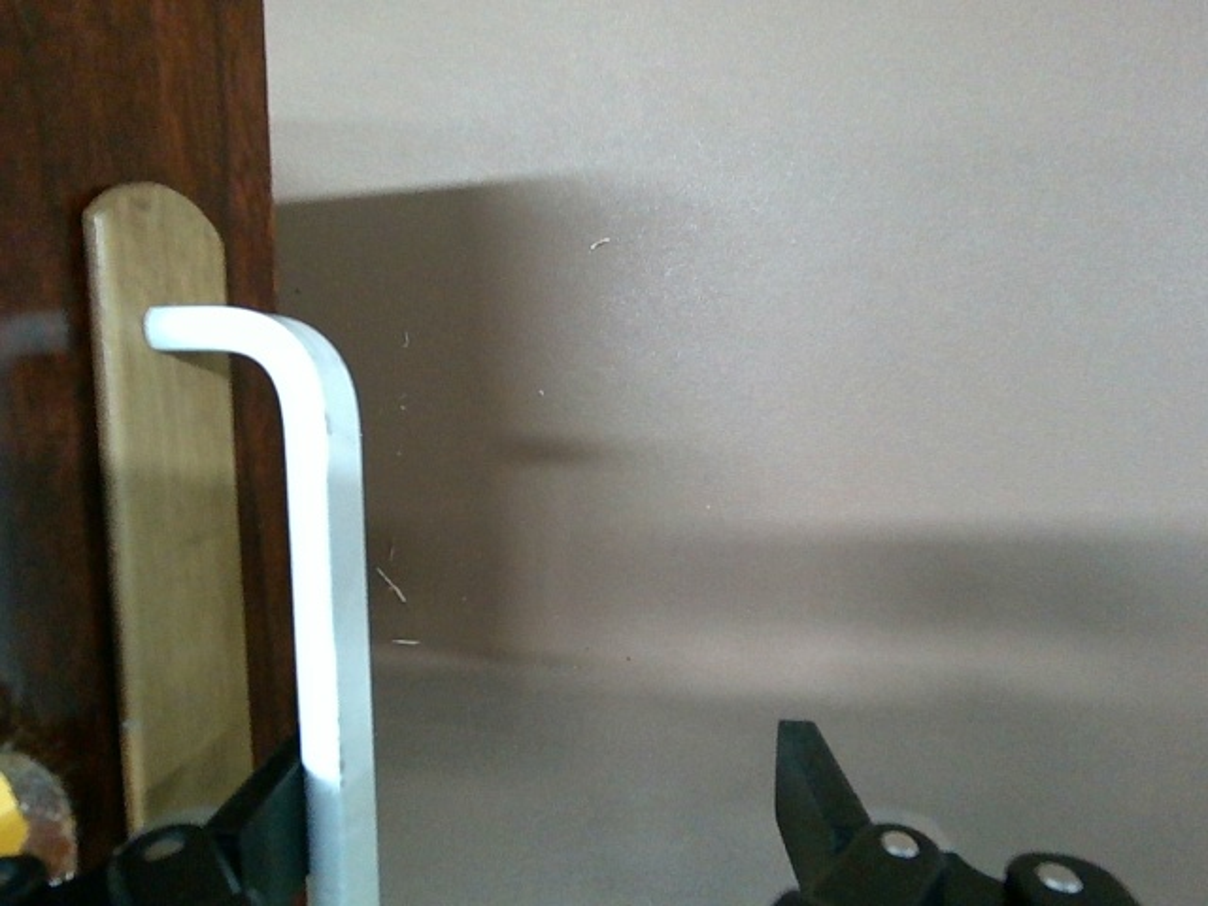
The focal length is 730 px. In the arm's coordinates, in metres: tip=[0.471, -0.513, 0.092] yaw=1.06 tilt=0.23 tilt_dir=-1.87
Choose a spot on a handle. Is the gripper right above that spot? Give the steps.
Handle: at (323, 565)
Going straight down, the gripper lands at: (643, 597)
Offset right in the image ≈ -0.024 m
Offset up in the image ≈ 0.053 m
Image right, in the arm's axes = (cos(yaw), sin(yaw)) = (cos(1.06), sin(1.06)) = (0.489, 0.872)
Image up, in the arm's axes = (-sin(yaw), cos(yaw)) = (-0.872, 0.489)
Move = offset right × image right + offset up × image up = -0.024 × (0.489, 0.872) + 0.053 × (-0.872, 0.489) = (-0.058, 0.005) m
Target = tip + move = (0.471, -0.513) + (-0.058, 0.005) = (0.413, -0.508) m
Length of the move = √((-0.058)² + 0.005²) = 0.058 m
Lined up (within 0.02 m)? 0.058 ≥ 0.02, so no
